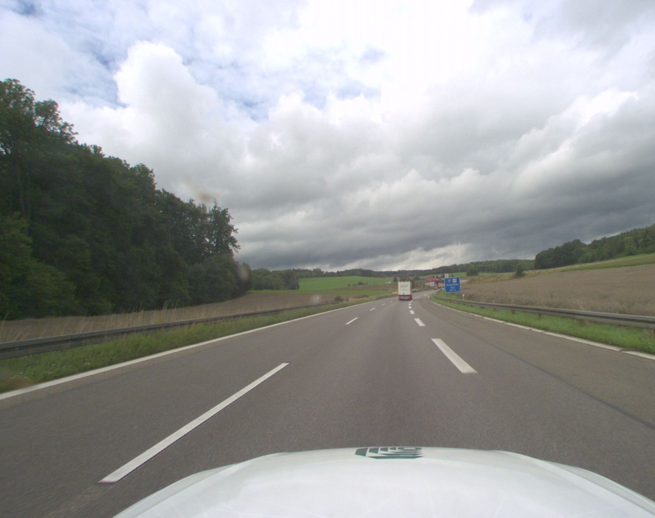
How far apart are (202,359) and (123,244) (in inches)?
3115

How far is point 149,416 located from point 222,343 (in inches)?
338

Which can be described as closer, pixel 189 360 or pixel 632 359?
pixel 632 359

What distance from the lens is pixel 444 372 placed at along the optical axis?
748 cm

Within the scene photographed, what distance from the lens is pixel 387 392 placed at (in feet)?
20.2

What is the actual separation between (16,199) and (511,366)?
310 ft

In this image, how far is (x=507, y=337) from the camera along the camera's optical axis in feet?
41.6

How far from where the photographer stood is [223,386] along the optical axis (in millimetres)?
7020

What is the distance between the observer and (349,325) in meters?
20.0

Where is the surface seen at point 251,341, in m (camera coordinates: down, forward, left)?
(2.79, 14.11, 2.43)

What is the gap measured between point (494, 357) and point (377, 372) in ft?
10.7

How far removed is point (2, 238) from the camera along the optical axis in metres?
50.6

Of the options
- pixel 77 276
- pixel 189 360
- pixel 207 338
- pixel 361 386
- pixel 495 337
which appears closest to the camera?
pixel 361 386

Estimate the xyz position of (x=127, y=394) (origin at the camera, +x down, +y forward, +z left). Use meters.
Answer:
(2.16, 6.88, 3.13)

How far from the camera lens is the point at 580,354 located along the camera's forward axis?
345 inches

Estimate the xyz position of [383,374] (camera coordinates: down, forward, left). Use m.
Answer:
(2.16, 7.48, -1.10)

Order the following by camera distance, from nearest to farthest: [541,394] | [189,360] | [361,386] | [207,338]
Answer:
[541,394] < [361,386] < [189,360] < [207,338]

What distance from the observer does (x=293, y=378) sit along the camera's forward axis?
297 inches

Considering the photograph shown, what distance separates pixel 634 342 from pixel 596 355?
161 cm

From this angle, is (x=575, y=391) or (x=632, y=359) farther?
(x=632, y=359)

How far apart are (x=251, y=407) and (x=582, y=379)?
17.7 feet

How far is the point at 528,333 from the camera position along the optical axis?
13.5 metres

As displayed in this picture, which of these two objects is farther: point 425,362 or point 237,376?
point 425,362
